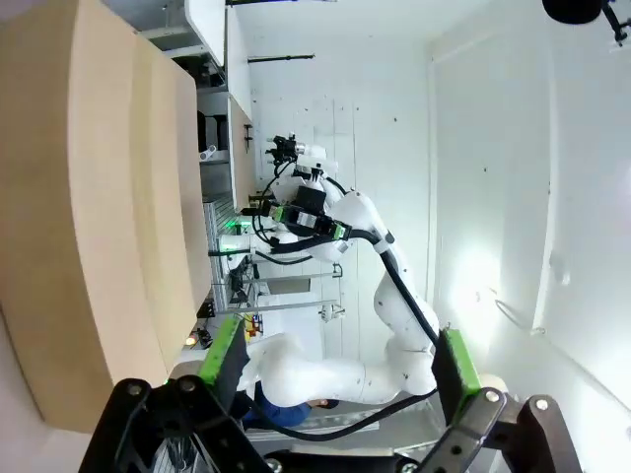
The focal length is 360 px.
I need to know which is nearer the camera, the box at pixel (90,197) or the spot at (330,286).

The box at pixel (90,197).

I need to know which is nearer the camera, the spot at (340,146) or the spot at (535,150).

The spot at (535,150).

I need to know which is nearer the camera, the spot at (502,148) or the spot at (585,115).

The spot at (585,115).

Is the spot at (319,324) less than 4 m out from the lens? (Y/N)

Y.

